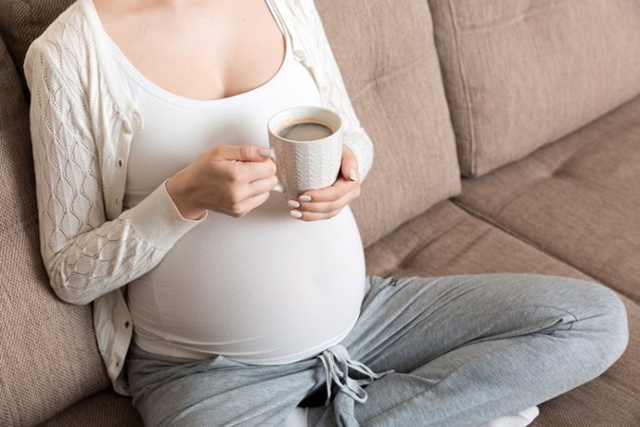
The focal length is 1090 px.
From the lens, the white ceramic mug is about 129 centimetres away.
Point [579, 315] lies at roughly 148 centimetres from the camera.
In this image, the depth of point [134, 242] is roughly 140 centimetres.
The camera is separated from point [229, 176] by 132 centimetres.
The camera is separated from point [22, 281] by 146 centimetres.
The white ceramic mug at [306, 148] lies at a distance from point [229, 176] of about 10 centimetres.
